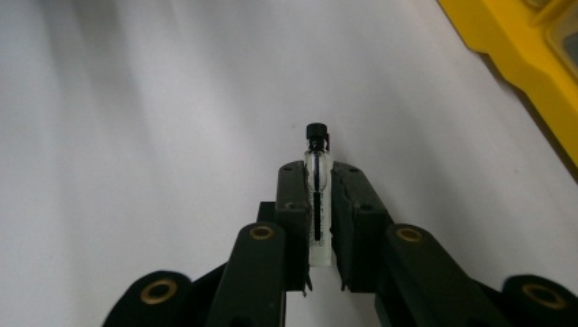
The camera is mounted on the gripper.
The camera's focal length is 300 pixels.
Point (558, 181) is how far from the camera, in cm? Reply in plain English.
Seen from the camera, point (558, 181) lies at a depth of 13.3 cm.
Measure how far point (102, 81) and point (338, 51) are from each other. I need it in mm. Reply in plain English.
A string stretched from point (102, 81) to point (338, 51) would measure 130 mm.
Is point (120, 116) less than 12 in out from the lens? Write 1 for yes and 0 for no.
1
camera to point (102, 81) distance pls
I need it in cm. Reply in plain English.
In this image, the depth of point (102, 81) is roughly 16.2 cm.
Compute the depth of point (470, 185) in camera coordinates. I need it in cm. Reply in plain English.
In this image, the depth of point (470, 185) is roughly 13.5 cm.
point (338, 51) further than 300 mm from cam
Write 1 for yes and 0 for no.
0
